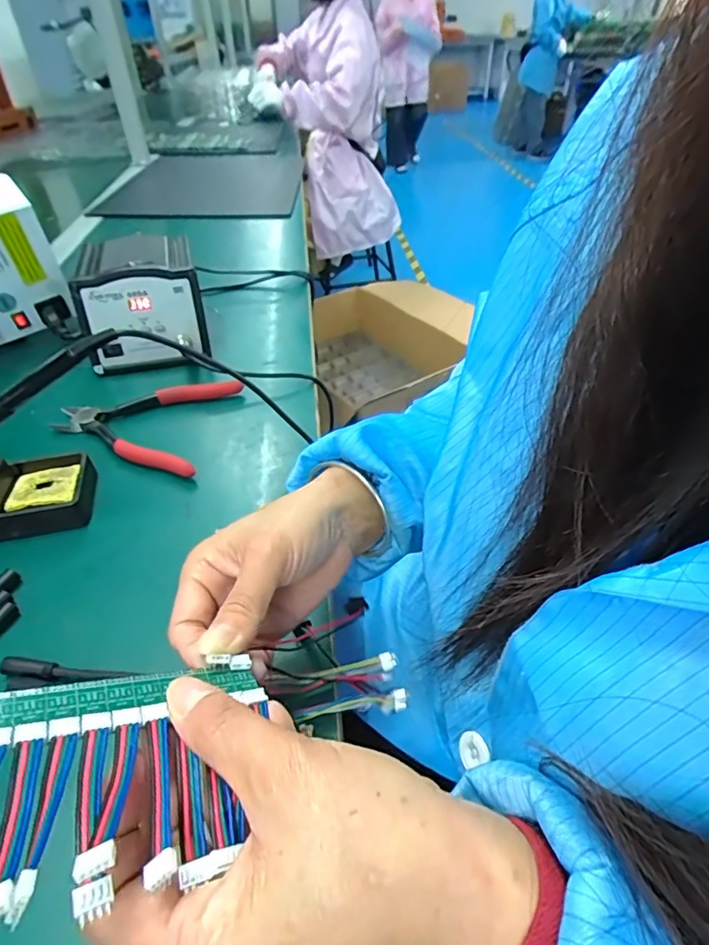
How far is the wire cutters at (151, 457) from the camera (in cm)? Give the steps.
Endpoints: (62, 410), (242, 391)
Actual size ≈ 17.8 cm
Apparent size = sqrt((242 - 62)^2 + (410 - 391)^2) = 181 px
Focal length ≈ 520 px
Distance from the camera = focal length * actual size / apparent size = 520 * 17.8 / 181 = 51.1 cm
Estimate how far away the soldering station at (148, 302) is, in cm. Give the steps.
Endpoints: (121, 236), (148, 369)
Actual size ≈ 16.2 cm
Apparent size = sqrt((148 - 121)^2 + (369 - 236)^2) = 136 px
Distance from the camera = focal length * actual size / apparent size = 520 * 16.2 / 136 = 61.9 cm
